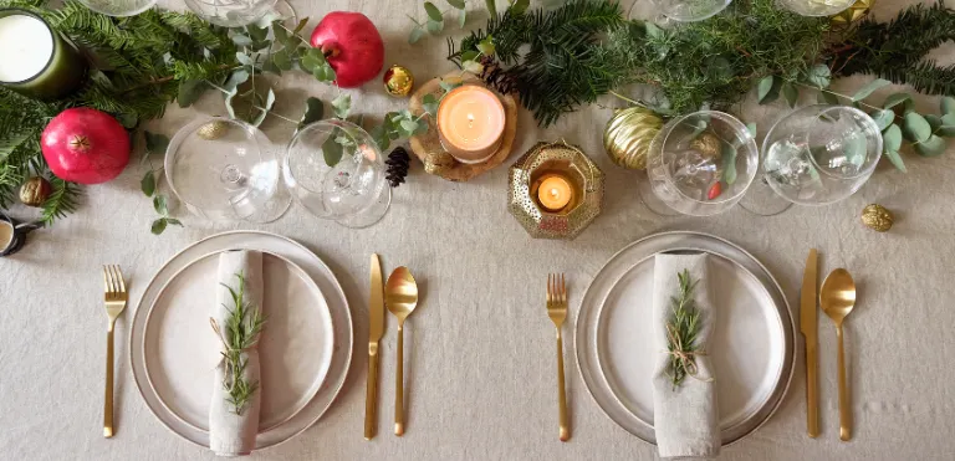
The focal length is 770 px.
how far the white charger plate at [286, 254] from the gold spoon at [838, 311]

0.675 meters

Depth estimate for the gold knife at [810, 341], please.

0.924 meters

Estimate how far the gold fork at [112, 313] lies from the gold knife at [810, 341] in the physical scene.

0.852 meters

Measure the rosemary sprig at [239, 344] to the surface at [657, 234], straight line.

0.513 meters

What's the range from the camera to the rosemary sprig at [239, 344]?

0.905 meters

Say the depth of the white charger plate at [286, 254].

0.949 meters

How far is the surface at [54, 213] from where the picture was taken?

0.946 meters

How far away from the viewer does the gold spoon at [838, 311] sit?

0.933 meters

